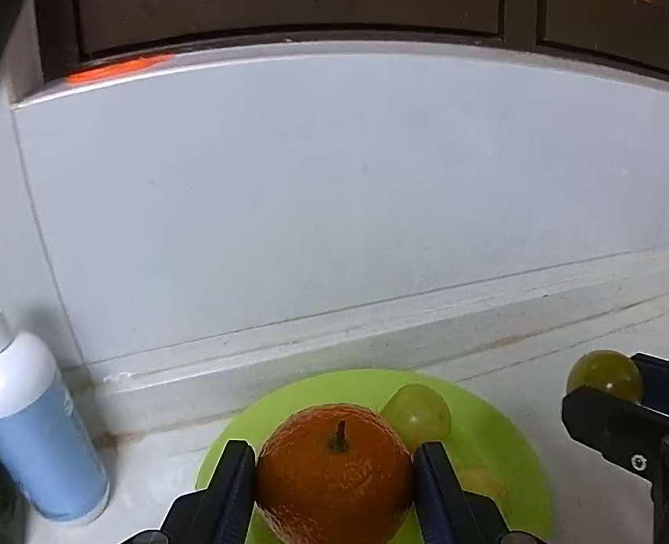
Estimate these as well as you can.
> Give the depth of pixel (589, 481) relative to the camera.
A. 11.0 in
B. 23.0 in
A.
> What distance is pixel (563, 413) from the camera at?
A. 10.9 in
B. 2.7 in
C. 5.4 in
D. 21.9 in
C.
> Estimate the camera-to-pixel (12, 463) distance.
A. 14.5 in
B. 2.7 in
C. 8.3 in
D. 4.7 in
C.
